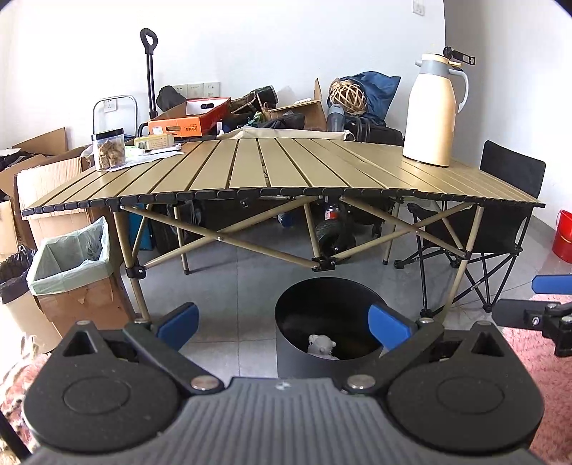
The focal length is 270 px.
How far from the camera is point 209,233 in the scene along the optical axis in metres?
0.473

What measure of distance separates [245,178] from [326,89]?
3.810ft

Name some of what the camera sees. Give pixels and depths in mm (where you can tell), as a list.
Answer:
- black round trash bin (286,352): 422 mm
- tan slatted table (286,171): 458 mm
- clear snack jar (108,148)
- cream thermos jug (430,111): 565 mm
- black folding chair (500,228): 715 mm
- lined cardboard box (68,275): 420 mm

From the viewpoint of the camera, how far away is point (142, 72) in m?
1.089

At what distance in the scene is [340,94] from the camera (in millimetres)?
1192

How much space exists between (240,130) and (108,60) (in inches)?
41.20

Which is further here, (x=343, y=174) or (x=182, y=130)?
(x=182, y=130)

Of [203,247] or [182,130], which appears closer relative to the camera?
[182,130]

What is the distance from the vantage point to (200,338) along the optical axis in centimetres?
73.1

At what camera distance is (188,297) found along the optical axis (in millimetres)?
890

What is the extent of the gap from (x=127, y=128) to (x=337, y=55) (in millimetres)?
1227

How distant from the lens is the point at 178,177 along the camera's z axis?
43.0 cm

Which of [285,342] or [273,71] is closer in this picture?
[285,342]

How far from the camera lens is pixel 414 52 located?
1195 millimetres

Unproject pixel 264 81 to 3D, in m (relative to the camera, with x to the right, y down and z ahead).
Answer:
(-0.106, -0.829, 1.233)

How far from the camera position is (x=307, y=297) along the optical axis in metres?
0.572

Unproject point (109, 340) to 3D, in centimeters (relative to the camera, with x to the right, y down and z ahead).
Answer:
(-6.4, 3.7, 7.7)

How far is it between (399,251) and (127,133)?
1562 millimetres
